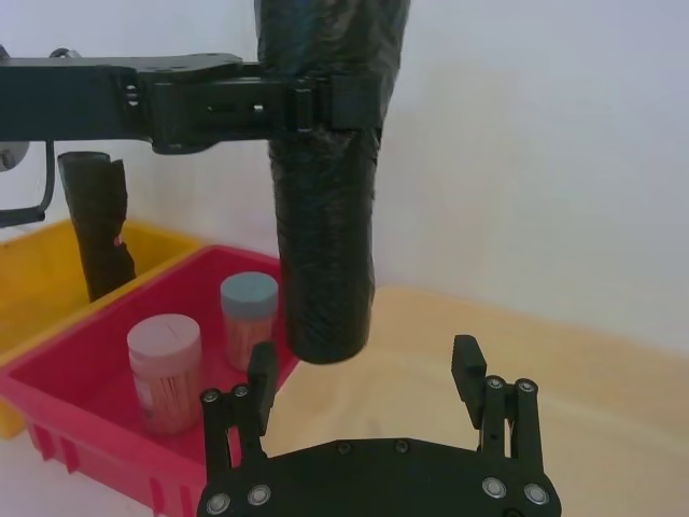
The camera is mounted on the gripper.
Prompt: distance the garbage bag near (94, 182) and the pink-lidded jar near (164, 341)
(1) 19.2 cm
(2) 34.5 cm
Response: 1

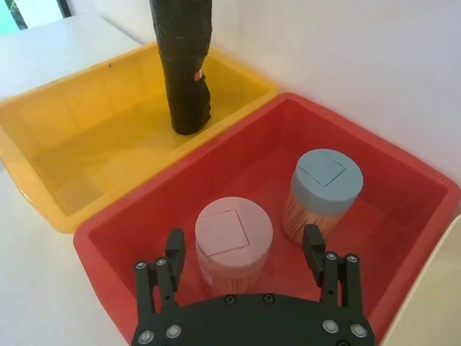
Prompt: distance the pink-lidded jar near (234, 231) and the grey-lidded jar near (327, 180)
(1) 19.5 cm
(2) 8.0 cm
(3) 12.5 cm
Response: 2

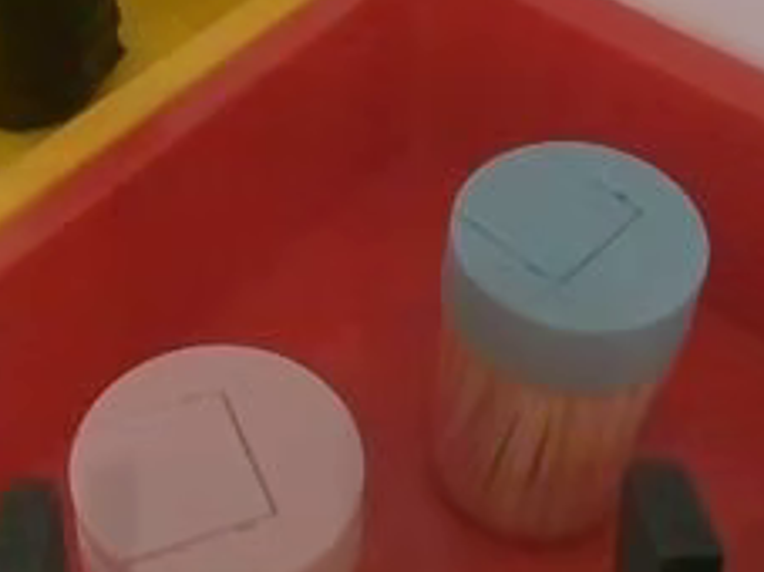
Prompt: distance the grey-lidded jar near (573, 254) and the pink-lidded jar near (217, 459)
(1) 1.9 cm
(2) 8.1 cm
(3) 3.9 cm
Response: 2

